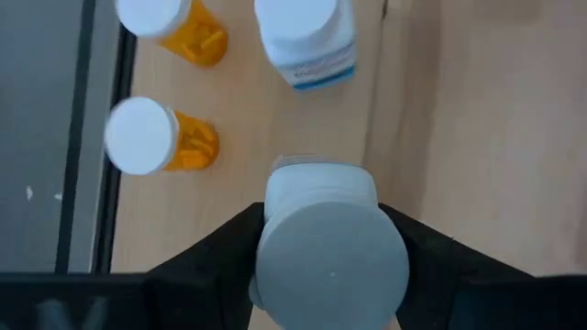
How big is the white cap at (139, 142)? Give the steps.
True size ≈ 4.4 cm
Endpoints: (135, 174), (146, 97)
Apparent size = sqrt((146 - 135)^2 + (174 - 97)^2) = 78 px
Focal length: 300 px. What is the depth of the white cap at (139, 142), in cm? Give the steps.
Distance = focal length * true size / apparent size = 300 * 4.4 / 78 = 16.9 cm
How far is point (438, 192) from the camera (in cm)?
24.0
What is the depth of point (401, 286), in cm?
7.5
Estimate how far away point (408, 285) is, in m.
0.078
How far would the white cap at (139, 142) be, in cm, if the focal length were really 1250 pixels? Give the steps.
Distance = focal length * true size / apparent size = 1250 * 4.4 / 78 = 70.5 cm
